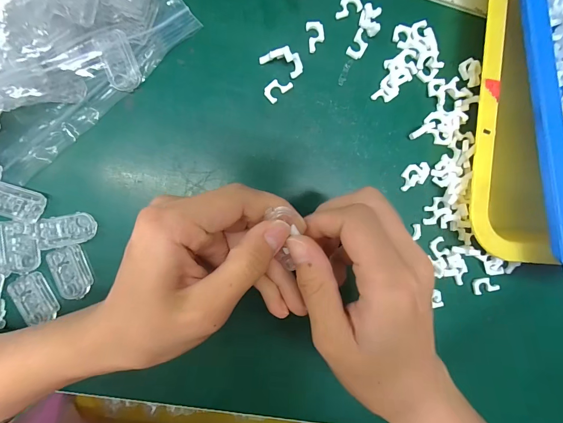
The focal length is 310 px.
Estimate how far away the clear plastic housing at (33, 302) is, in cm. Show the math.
Endpoints: (20, 275), (47, 321)
Physical span ≈ 3.6 cm
Span in pixels = √((47 - 20)² + (321 - 275)²) = 53 px
Distance from the camera = focal length × physical span / span in pixels = 310 × 3.6 / 53 = 21.1 cm
